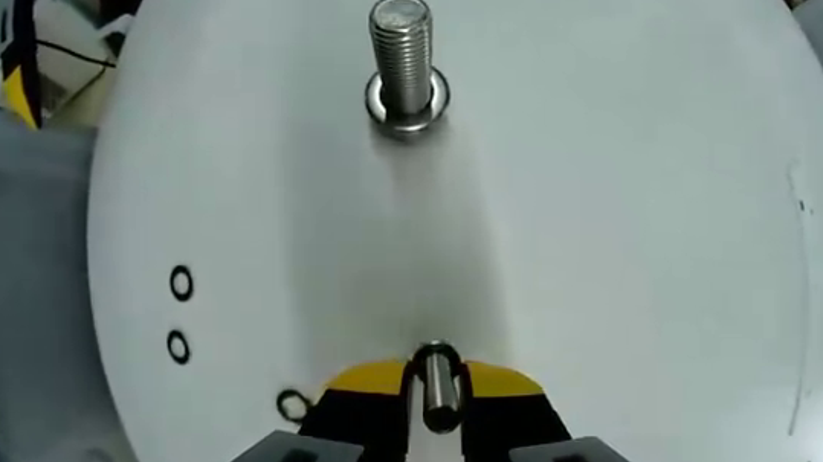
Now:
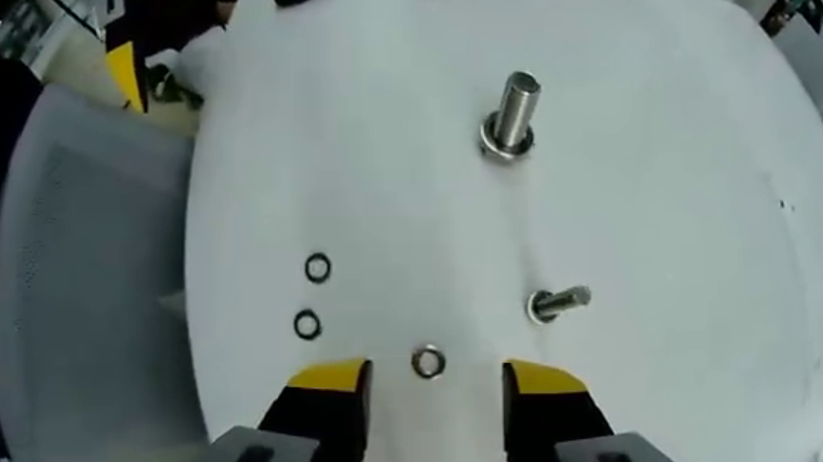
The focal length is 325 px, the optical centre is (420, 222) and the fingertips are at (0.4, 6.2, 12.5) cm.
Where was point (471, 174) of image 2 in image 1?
[359, 159]
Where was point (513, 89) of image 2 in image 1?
[380, 33]
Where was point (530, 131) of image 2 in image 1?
[435, 91]
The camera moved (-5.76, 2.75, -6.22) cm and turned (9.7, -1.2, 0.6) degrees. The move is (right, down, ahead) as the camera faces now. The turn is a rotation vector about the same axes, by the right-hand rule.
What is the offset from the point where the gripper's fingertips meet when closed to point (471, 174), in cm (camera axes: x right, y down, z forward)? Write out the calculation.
Same point in image 1: (359, 159)
Lens distortion: small
Corrected for the turn = (359, 159) rotated by (-9.7, 1.2, -0.6) degrees = (367, 216)
Disparity in x = 367 - 471 = -104 px
Pixels from centre = 367 - 420 = -53 px
Depth = (focal length · move right - pixels from centre · move ahead) / disparity = (325 · (-5.76) - (-53) · (-6.22)) / (-104) = (-1872 - 329.66) / (-104) = -2201.66 / (-104) = 21.2 cm
Right of the camera = (x - centre x) · depth / focal length = (471 - 420) · 21.2 / 325 = 3.3 cm
Down from the camera = (y - centre y) · depth / focal length = (174 - 222) · 21.2 / 325 = -3.1 cm
From the fingertips = (right, down, depth) - fingertips = (3.3, -3.1, 21.2) - (0.4, 6.2, 12.5) = (2.9, -9.3, 8.7) cm
Between the fingers? no
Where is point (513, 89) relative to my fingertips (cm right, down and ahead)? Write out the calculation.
Same point in image 1: (380, 33)
Lens distortion: too large to triangulate
Depth ≈ 15.3 cm
Right of the camera ≈ 4.8 cm
Down from the camera ≈ -6.9 cm
From the fingertips = (right, down, depth) - fingertips = (4.8, -6.9, 15.3) - (0.4, 6.2, 12.5) = (4.4, -13.1, 2.8) cm
Between the fingers? no
